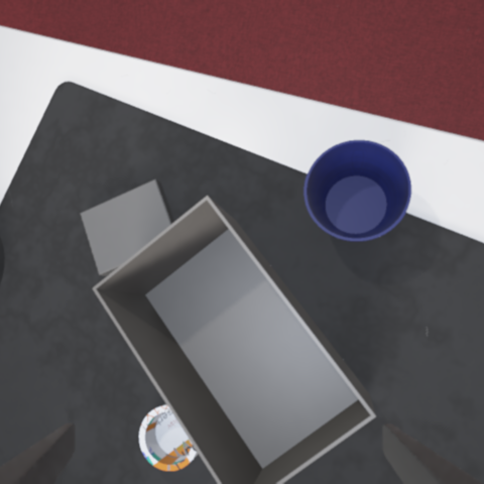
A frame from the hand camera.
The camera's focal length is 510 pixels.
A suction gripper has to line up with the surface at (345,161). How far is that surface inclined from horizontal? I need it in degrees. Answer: 76
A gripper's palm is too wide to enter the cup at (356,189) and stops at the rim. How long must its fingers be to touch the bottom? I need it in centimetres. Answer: 4.1
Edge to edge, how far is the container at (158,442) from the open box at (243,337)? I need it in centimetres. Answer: 1.2
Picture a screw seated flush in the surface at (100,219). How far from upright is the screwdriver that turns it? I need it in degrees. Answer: 0
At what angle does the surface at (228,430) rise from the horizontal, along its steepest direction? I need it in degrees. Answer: 90
